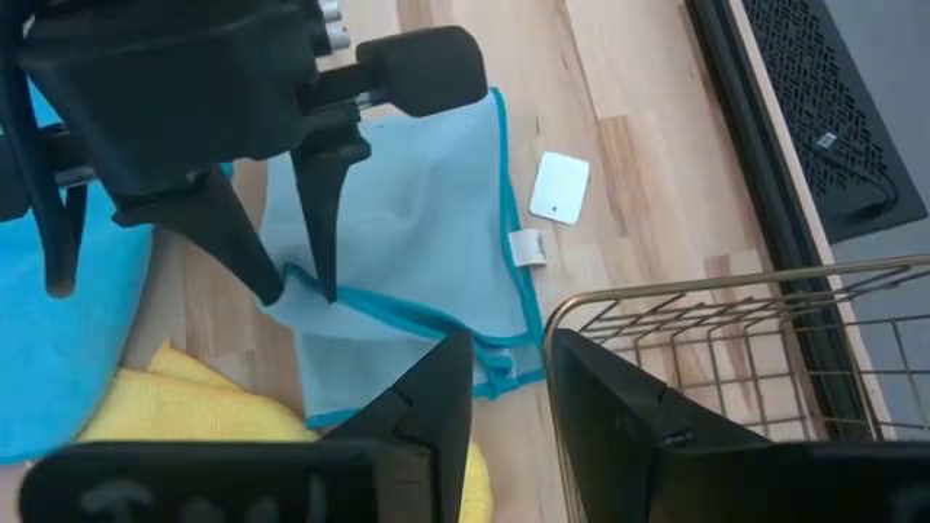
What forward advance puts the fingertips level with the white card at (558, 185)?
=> 9.4 inches.
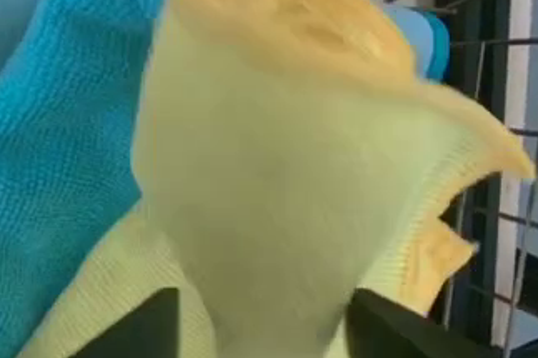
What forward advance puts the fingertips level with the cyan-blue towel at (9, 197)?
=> 1.2 inches.
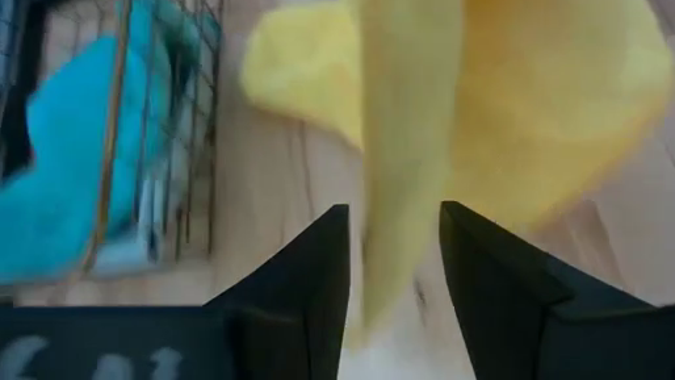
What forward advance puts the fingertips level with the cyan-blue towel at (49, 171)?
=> 5.3 inches.
